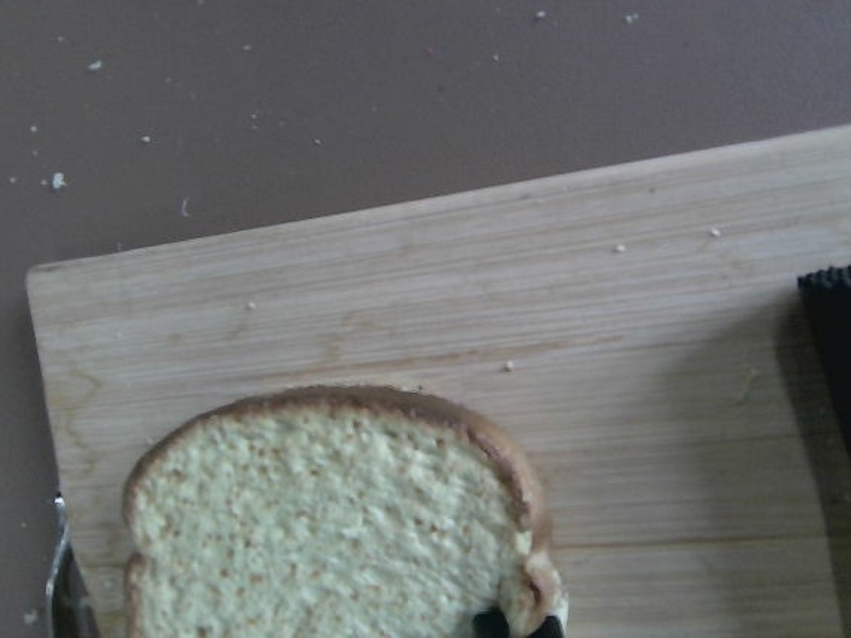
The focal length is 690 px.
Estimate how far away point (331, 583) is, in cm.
15.9
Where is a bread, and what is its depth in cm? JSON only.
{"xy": [311, 512], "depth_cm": 15.9}
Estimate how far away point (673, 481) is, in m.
0.156
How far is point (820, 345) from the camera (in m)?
0.131
